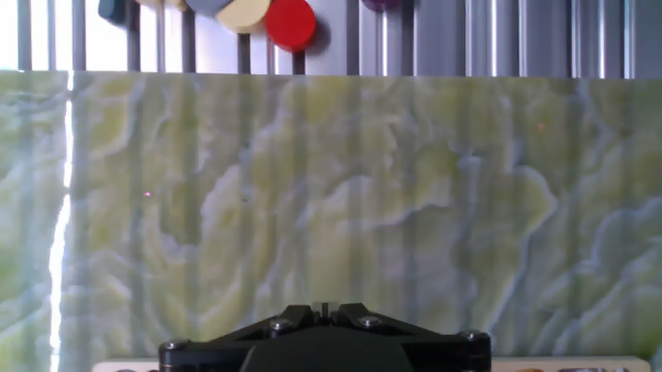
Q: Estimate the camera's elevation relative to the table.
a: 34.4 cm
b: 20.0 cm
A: a
